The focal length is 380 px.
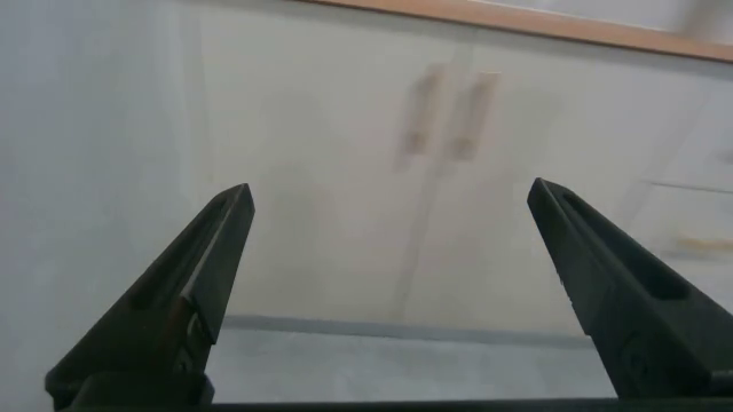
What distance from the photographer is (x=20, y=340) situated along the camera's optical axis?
0.332 m

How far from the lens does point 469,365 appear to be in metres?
0.902

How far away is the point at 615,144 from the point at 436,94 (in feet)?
1.072

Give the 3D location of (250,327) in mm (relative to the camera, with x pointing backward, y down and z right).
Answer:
(-887, 285, -270)

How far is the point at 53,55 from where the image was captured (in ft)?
1.100

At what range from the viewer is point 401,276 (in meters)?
0.765

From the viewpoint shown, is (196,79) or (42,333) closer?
(42,333)

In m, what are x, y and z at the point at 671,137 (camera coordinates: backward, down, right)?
(-0.622, -0.117, 0.516)

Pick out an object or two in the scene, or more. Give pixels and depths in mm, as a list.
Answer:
- double cabinet doors (446, 172): 635 mm

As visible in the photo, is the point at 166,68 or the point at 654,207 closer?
the point at 166,68

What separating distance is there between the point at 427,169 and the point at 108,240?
1.514ft

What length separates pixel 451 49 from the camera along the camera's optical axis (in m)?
0.524

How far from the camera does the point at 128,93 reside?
44.3cm

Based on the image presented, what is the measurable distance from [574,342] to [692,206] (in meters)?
0.455

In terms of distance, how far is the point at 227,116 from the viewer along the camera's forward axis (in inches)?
22.15

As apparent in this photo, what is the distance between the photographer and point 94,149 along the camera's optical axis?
0.397 metres

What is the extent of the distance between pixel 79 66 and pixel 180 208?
0.285m
